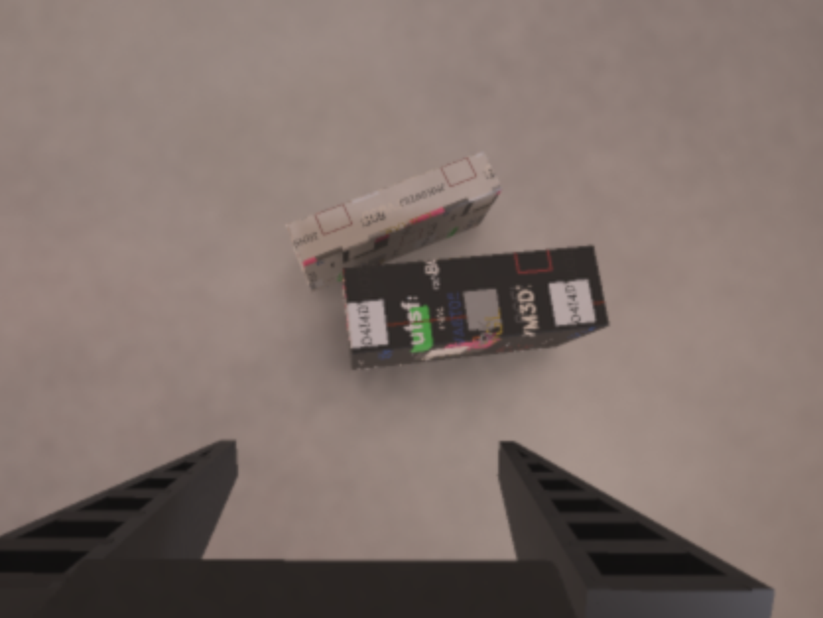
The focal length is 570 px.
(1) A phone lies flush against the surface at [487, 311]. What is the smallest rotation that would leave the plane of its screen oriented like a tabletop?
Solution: 0°
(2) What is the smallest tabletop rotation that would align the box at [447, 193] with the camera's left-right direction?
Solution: 24°
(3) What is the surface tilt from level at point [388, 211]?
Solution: 0°
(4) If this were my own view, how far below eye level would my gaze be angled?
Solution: 77°
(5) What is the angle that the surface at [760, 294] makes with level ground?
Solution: 0°
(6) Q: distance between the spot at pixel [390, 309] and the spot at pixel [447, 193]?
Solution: 66mm
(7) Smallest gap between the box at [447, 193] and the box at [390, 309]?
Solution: 11mm
